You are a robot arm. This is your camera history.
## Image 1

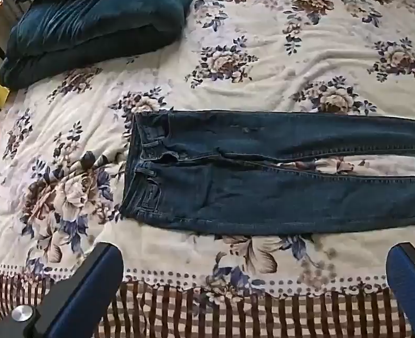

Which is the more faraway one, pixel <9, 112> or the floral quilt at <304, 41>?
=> Pixel <9, 112>.
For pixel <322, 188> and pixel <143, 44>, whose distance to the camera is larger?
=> Pixel <143, 44>.
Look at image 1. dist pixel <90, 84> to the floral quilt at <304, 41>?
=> 76.7cm.
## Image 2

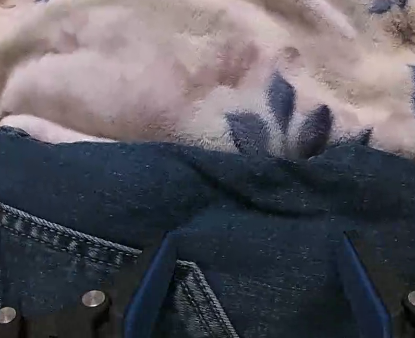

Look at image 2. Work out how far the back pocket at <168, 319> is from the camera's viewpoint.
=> 12.1cm.
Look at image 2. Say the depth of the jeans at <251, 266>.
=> 12.1cm.
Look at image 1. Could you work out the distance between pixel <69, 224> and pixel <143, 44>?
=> 66.8cm.
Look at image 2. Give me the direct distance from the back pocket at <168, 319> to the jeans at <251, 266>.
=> 4.1cm.
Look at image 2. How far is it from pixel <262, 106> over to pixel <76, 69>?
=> 9.9cm.
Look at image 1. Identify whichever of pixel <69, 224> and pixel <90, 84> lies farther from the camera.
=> Pixel <90, 84>.
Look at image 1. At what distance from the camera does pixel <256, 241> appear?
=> 72.6cm.
